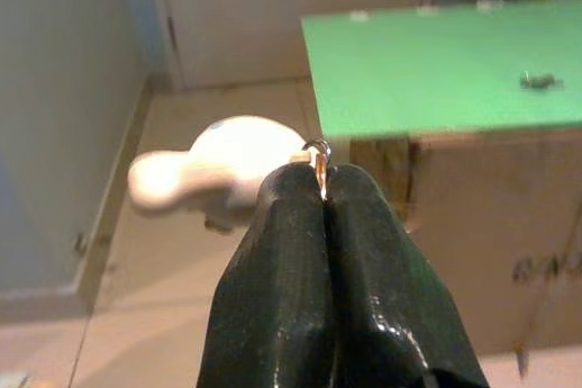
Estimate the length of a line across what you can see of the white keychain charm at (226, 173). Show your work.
Actual size ≈ 4.3 cm
Endpoints: (141, 211), (303, 141)
Apparent size = √((303 - 141)² + (211 - 141)²) = 176 px
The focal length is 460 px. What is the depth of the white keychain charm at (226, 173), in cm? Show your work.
Depth = focal length × actual size / apparent size = 460 × 4.3 / 176 = 11.2 cm
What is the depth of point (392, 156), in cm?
54.0
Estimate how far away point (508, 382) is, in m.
0.782
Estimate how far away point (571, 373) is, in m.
0.792
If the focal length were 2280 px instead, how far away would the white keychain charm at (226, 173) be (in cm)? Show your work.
Depth = focal length × actual size / apparent size = 2280 × 4.3 / 176 = 55.7 cm
